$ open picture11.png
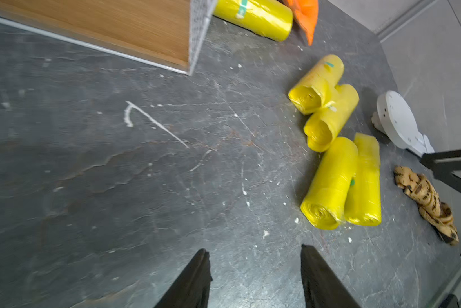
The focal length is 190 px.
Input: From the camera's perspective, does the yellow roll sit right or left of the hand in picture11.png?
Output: right
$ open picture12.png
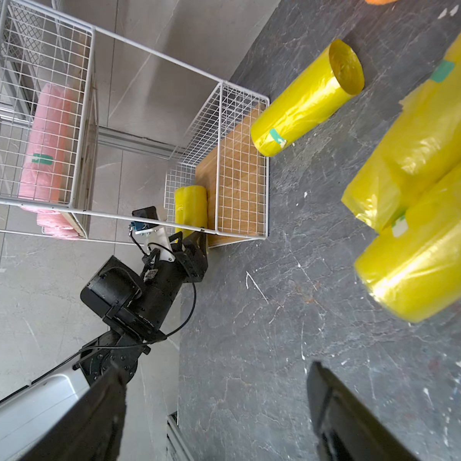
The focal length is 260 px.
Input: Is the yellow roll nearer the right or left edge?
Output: right
